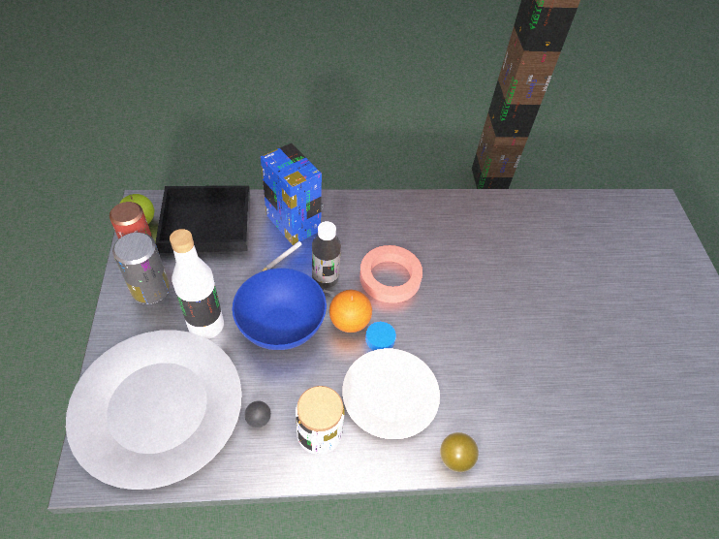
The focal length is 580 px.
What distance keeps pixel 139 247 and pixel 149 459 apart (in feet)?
1.07

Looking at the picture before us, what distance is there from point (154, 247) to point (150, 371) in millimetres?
199

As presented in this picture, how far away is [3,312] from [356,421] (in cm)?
135.2

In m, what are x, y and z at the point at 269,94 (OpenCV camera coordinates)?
(-0.374, -0.730, 2.413)

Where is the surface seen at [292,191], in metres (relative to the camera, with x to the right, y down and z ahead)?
(-0.115, -0.133, 0.985)

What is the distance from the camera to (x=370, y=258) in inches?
41.80

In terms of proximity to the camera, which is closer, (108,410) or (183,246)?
(183,246)

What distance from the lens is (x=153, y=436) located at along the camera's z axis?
0.86 metres

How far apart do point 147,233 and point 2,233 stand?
4.001ft

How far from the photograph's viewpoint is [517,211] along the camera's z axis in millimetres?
1190

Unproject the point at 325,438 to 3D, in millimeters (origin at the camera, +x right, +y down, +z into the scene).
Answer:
(-48, 238, 807)

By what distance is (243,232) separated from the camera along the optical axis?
3.528 ft

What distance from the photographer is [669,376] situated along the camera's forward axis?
3.215 feet

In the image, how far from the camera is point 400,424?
2.921 feet

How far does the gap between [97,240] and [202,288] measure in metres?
1.22

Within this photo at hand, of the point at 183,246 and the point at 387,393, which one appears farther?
the point at 387,393

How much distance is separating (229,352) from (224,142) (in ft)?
4.75

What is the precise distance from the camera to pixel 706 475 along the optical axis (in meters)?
0.88

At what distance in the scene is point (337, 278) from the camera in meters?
1.04

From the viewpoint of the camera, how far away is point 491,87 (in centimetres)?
254.0
